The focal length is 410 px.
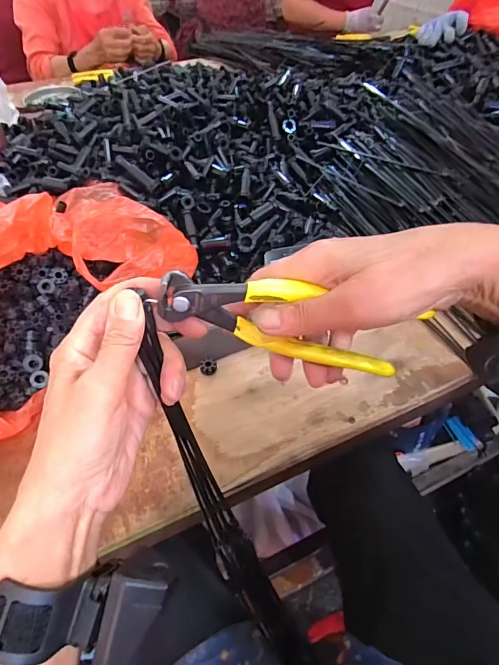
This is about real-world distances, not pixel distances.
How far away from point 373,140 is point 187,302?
61.9cm

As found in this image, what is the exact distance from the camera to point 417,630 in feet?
1.39

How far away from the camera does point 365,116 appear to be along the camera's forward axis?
767mm

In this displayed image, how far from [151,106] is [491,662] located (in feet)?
2.63

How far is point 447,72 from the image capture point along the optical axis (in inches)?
35.03

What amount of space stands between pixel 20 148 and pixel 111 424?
0.56 metres

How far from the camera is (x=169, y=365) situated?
10.21 inches

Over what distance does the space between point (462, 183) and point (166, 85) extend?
20.11 inches

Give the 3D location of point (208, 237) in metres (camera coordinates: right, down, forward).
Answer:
(-0.059, -0.137, 0.599)

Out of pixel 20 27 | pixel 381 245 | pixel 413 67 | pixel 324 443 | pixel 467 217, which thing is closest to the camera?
pixel 381 245

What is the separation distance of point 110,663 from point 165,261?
0.38 meters

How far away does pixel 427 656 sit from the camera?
16.01 inches

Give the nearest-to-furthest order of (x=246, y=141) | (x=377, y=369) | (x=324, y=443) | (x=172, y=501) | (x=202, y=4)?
(x=377, y=369)
(x=172, y=501)
(x=324, y=443)
(x=246, y=141)
(x=202, y=4)

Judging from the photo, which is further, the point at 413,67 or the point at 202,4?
the point at 202,4

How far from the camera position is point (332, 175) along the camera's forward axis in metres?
0.71

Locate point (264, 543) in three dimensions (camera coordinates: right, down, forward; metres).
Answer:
(0.036, 0.512, 0.991)

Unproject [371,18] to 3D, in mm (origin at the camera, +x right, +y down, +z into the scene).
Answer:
(445, -1147, 1524)

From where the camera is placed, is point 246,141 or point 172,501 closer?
point 172,501

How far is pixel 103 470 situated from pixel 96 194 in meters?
0.43

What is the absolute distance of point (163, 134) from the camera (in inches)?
24.93

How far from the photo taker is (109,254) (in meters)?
0.48

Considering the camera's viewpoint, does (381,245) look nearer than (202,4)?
Yes

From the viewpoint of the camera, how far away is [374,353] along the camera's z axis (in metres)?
0.50
